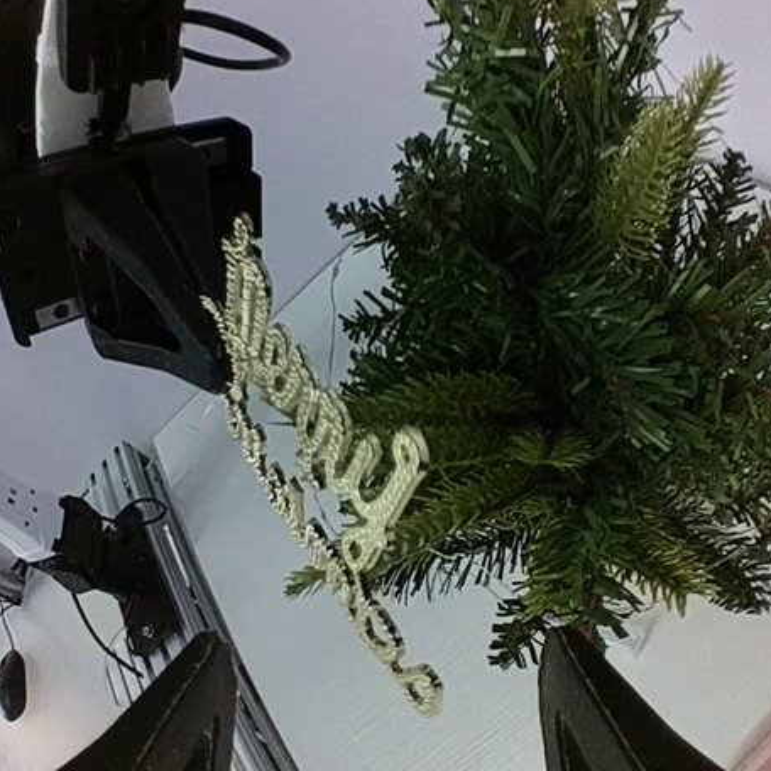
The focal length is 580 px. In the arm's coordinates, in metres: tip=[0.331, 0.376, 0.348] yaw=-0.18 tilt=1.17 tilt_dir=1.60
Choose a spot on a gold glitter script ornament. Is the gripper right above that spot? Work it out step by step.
Gold glitter script ornament: at (269, 360)
Spot straight below the gripper: (614, 710)
Gap right in the picture ~ -0.017 m
Gap up in the picture ~ 0.061 m
Picture right, in the arm's axes = (cos(yaw), sin(yaw)) = (cos(-0.18), sin(-0.18)) = (0.984, -0.179)
Picture up, in the arm's axes = (-sin(yaw), cos(yaw)) = (0.179, 0.984)
Move = gap right * picture right + gap up * picture up = -0.017 * (0.984, -0.179) + 0.061 * (0.179, 0.984) = (-0.006, 0.063) m
Goal = tip + move = (0.331, 0.376) + (-0.006, 0.063) = (0.325, 0.439) m
Distance to move = sqrt((-0.006)**2 + 0.063**2) = 0.063 m
Lined up (within 0.02 m)? 0.063 >= 0.02, so no
